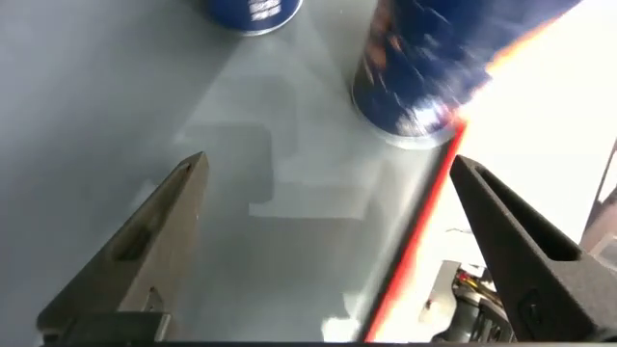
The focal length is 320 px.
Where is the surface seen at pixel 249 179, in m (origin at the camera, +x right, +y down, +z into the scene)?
(-0.033, 0.000, 0.176)

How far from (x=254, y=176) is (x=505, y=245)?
12.4 cm

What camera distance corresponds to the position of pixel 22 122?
0.188 metres

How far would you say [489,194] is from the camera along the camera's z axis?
10.2 centimetres

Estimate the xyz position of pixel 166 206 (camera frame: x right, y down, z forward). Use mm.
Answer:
(-44, 9, 97)

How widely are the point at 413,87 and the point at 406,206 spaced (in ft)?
0.218

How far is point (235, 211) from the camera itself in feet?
0.562

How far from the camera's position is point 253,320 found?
0.512 feet

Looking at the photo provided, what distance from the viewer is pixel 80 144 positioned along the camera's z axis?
18.3cm

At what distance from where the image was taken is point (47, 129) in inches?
7.33

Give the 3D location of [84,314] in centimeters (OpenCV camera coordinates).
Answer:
(-4.6, 2.8, 6.4)

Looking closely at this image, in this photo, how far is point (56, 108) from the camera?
0.624 feet

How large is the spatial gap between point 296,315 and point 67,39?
0.747 ft

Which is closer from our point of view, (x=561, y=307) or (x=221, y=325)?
(x=561, y=307)

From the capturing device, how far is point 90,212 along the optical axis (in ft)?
0.564

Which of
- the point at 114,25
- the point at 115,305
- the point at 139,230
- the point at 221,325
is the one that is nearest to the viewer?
the point at 115,305

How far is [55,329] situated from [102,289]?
0.010 m

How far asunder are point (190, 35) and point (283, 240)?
146mm

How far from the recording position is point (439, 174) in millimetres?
178

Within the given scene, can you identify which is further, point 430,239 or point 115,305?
point 430,239

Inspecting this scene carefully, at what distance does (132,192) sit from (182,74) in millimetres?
78

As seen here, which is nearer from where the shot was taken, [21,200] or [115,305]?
[115,305]

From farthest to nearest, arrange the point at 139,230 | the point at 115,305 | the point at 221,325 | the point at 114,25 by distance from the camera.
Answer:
the point at 114,25 → the point at 221,325 → the point at 139,230 → the point at 115,305
